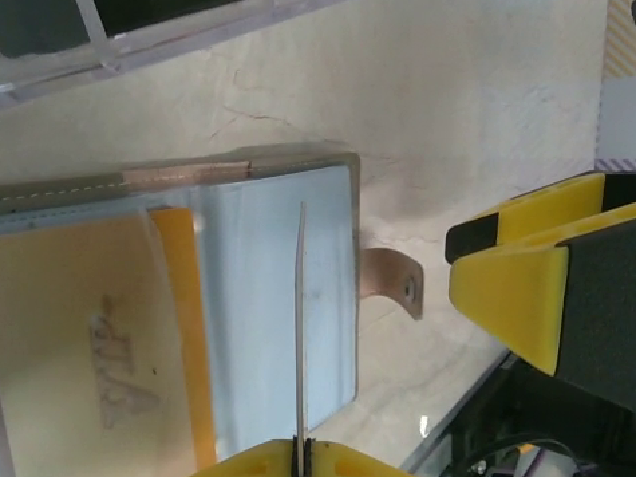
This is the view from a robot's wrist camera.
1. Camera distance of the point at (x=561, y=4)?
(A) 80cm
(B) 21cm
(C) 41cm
(C) 41cm
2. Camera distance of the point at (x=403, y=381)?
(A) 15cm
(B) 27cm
(B) 27cm
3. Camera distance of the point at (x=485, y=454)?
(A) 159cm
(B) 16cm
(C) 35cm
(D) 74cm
(C) 35cm
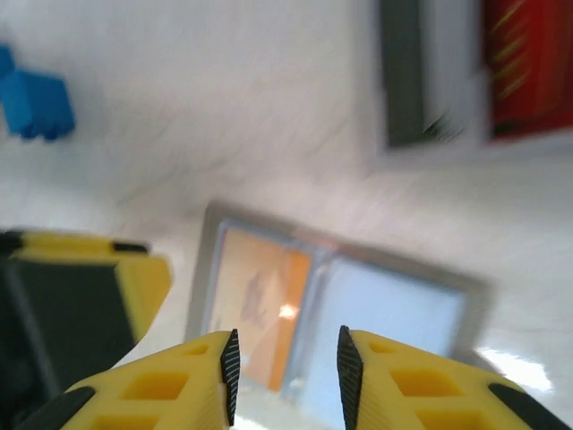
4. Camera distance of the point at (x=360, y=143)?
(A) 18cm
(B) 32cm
(A) 18cm
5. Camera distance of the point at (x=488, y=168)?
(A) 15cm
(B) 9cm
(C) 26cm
(A) 15cm
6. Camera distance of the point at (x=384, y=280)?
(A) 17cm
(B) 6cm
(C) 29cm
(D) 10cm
(A) 17cm
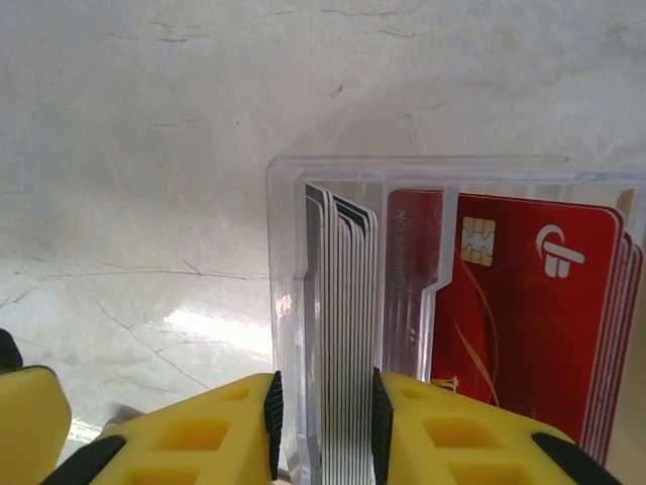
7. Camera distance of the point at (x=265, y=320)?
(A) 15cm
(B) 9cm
(A) 15cm
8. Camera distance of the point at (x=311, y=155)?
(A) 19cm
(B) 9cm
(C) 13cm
(C) 13cm
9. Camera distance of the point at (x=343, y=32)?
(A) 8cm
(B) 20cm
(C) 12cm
(C) 12cm
